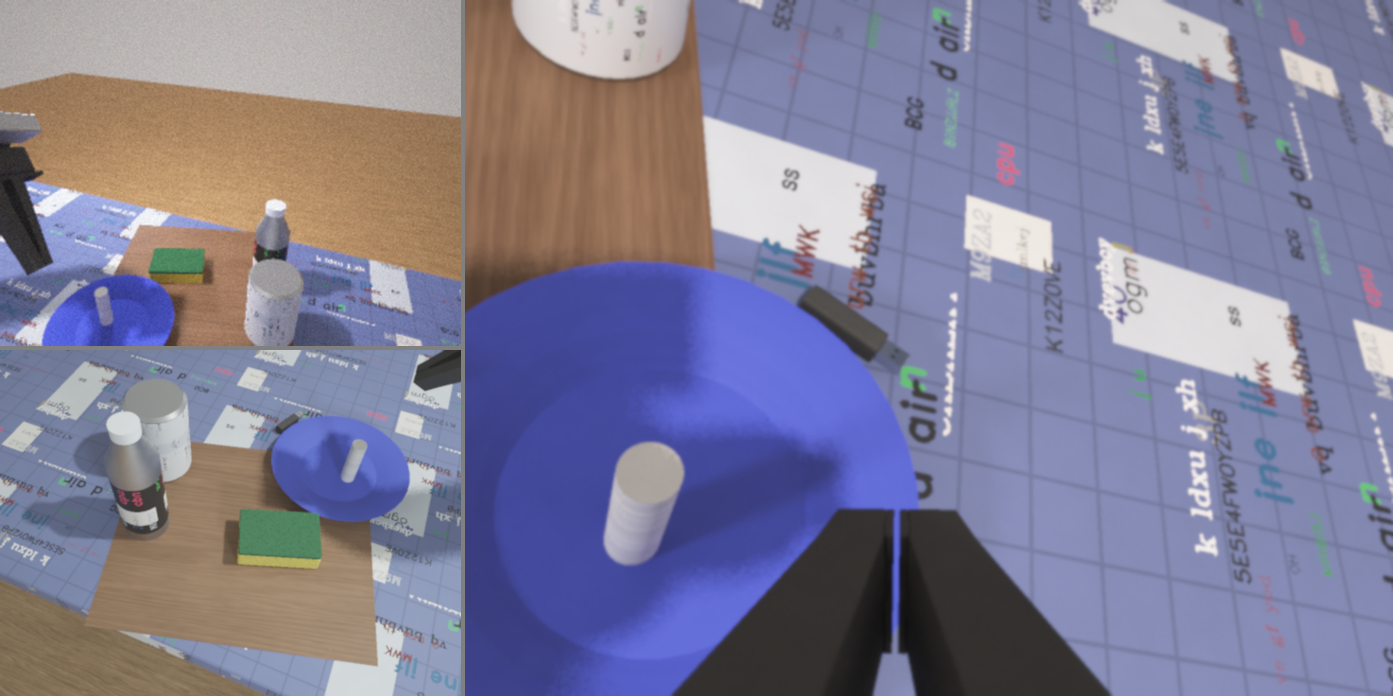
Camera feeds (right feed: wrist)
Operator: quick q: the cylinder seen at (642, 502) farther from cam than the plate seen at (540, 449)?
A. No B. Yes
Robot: A
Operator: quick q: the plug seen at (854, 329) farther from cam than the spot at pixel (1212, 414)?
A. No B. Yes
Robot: A
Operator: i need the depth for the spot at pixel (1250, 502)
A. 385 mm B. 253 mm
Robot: A
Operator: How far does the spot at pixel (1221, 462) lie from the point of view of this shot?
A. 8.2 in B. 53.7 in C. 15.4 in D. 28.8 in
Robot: C
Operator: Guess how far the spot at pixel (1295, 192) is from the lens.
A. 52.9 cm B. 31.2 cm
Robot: A
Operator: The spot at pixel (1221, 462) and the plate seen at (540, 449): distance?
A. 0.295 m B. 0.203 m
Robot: A
